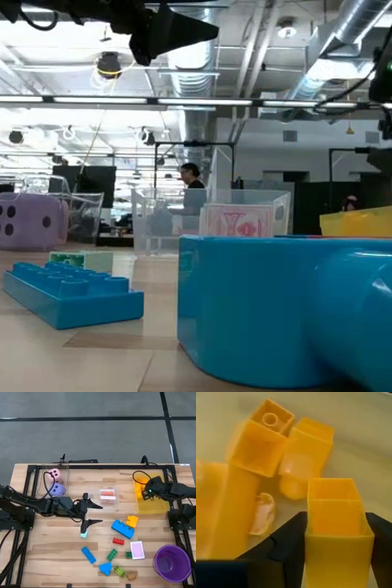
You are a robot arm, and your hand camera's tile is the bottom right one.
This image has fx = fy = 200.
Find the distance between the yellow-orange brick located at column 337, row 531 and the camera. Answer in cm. 9.1 cm
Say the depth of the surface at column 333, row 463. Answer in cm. 19.8 cm
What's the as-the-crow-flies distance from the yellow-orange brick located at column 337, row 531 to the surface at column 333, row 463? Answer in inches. 4.7 in
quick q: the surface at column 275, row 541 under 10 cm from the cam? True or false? true
